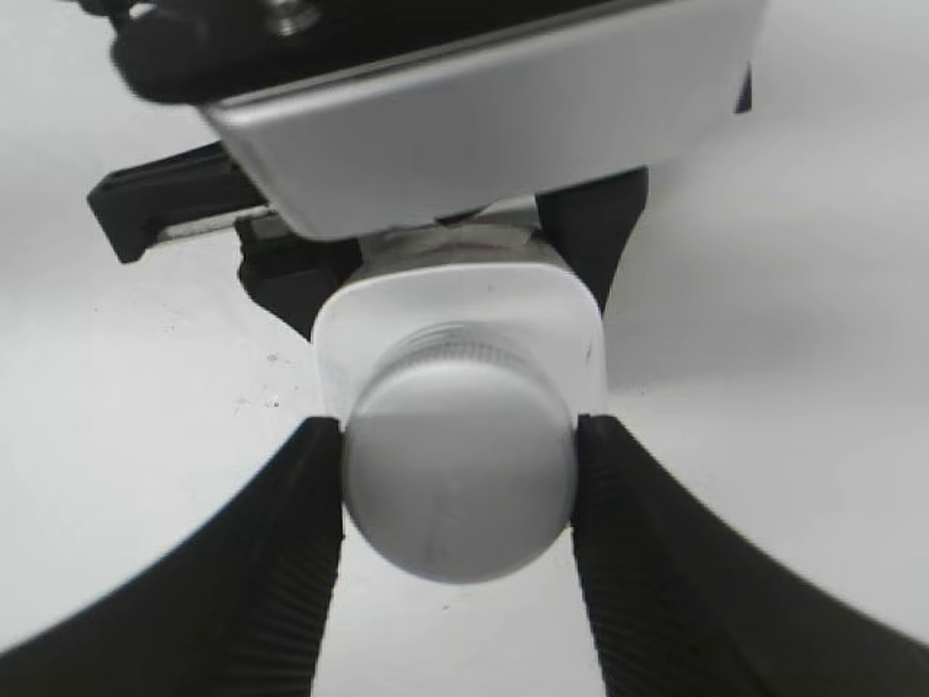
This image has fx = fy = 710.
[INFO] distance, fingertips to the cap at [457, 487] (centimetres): 1.3
